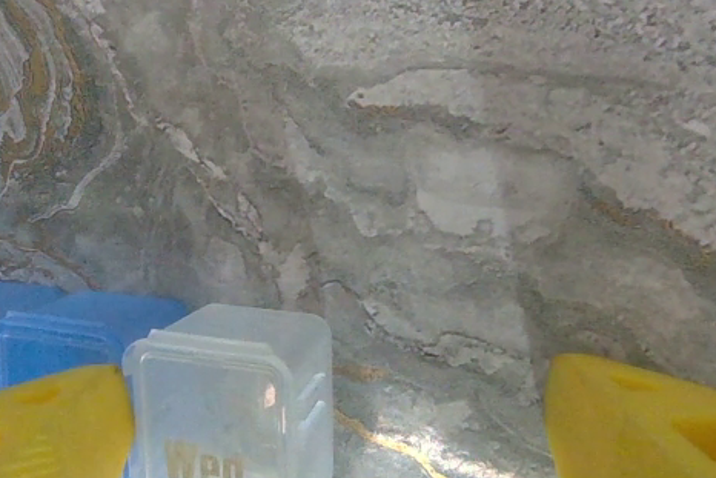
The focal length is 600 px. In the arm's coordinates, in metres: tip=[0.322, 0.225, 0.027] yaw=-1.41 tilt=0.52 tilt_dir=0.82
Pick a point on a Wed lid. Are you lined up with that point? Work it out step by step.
Wed lid: pixel (228, 421)
Going straight down, the gripper lands at: (359, 359)
Gap right in the picture ≈ -0.015 m
Gap up in the picture ≈ -0.005 m
Picture right, in the arm's axes = (cos(yaw), sin(yaw)) = (cos(-1.41), sin(-1.41)) = (0.160, -0.987)
Picture up, in the arm's axes = (-sin(yaw), cos(yaw)) = (0.987, 0.160)
Move = gap right × picture right + gap up × picture up = -0.015 × (0.160, -0.987) + (-0.005) × (0.987, 0.160) = (-0.007, 0.014) m
New position = tip + move = (0.322, 0.225) + (-0.007, 0.014) = (0.315, 0.239) m
Length of the move = √((-0.007)² + 0.014²) = 0.016 m
Lined up (within 0.02 m)? 0.016 < 0.02, so yes
